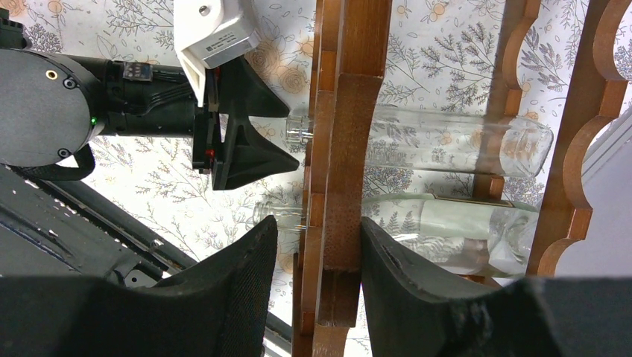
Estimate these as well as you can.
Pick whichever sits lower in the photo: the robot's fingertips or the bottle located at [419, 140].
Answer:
In the photo, the robot's fingertips appear lower than the bottle located at [419, 140].
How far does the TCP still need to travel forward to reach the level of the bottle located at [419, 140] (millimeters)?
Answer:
About 201 mm along the axis.
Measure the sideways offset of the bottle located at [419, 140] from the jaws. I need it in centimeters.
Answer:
12.0 cm to the right, approximately.
